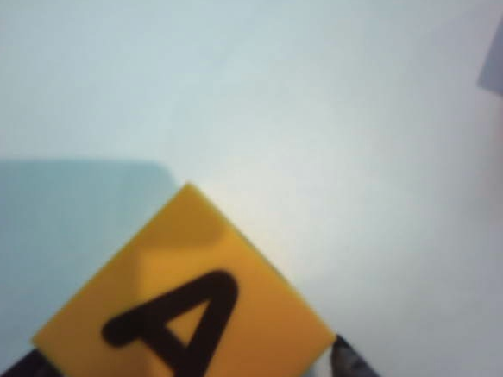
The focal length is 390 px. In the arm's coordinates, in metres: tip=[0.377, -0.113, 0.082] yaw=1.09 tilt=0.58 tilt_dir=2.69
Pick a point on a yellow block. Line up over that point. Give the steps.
Yellow block: at (187, 315)
Where the gripper would land: (196, 348)
Error right in the picture ~ -0.001 m
Error up in the picture ~ 0.008 m
Picture right, in the arm's axes = (cos(yaw), sin(yaw)) = (cos(1.09), sin(1.09)) = (0.462, 0.887)
Picture up, in the arm's axes = (-sin(yaw), cos(yaw)) = (-0.887, 0.462)
Move = error right * picture right + error up * picture up = -0.001 * (0.462, 0.887) + 0.008 * (-0.887, 0.462) = (-0.008, 0.003) m
Goal = tip + move = (0.377, -0.113) + (-0.008, 0.003) = (0.369, -0.110) m
Length of the move = sqrt((-0.008)**2 + 0.003**2) = 0.009 m
Lined up already (within 0.02 m)? 0.009 < 0.02, so yes
